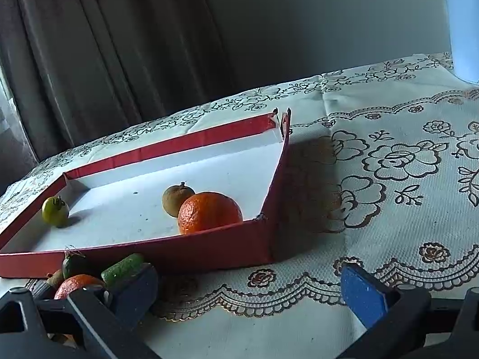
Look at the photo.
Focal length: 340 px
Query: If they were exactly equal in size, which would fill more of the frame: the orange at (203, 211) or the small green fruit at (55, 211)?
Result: the orange
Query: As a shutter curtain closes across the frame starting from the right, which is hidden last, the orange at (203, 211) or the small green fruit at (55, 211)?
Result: the small green fruit
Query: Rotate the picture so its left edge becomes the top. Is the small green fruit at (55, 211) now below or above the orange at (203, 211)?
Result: above
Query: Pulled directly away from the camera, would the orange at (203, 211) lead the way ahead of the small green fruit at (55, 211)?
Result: no
